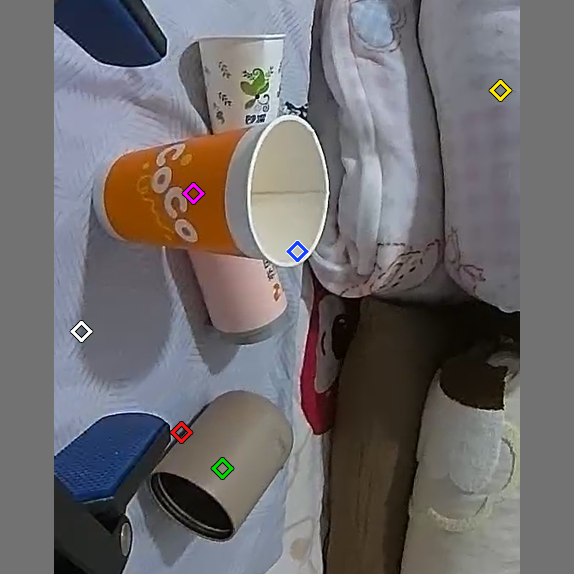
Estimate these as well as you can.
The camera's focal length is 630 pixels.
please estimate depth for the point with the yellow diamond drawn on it Around 0.540 metres.
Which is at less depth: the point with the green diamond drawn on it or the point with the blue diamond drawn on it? Going with the point with the blue diamond drawn on it.
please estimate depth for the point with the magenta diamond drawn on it I'd estimate 0.352 metres.
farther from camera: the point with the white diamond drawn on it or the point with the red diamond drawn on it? The point with the red diamond drawn on it, I'd say.
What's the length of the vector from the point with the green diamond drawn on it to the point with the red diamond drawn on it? About 0.065 metres, straight-line.
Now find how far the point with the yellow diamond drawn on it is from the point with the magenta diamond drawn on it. About 0.335 metres.
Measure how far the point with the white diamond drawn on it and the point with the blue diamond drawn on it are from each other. Roughly 0.157 metres.
